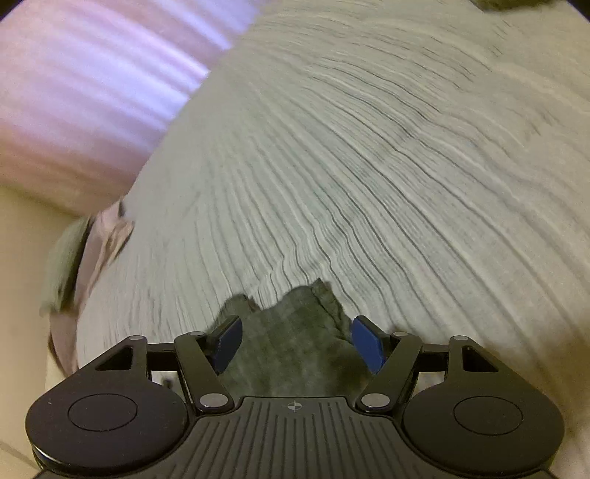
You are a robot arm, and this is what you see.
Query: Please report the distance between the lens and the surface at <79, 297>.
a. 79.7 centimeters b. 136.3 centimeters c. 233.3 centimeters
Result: a.
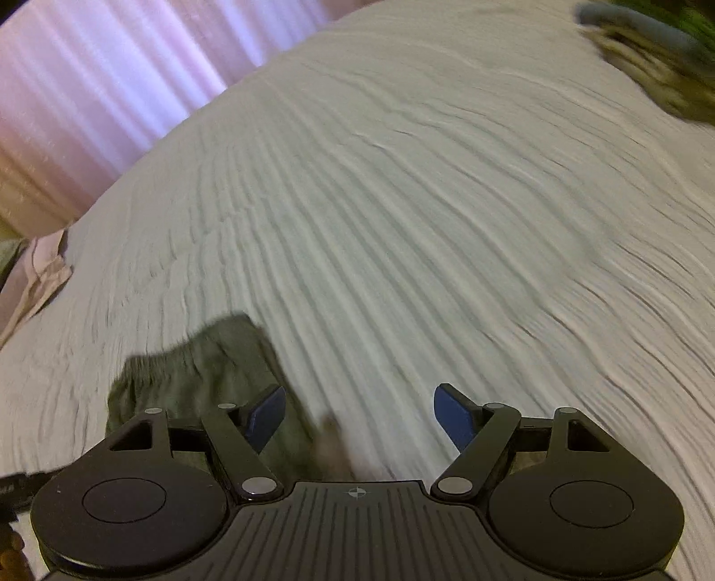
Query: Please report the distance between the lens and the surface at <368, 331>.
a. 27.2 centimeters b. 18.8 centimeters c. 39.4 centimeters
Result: b.
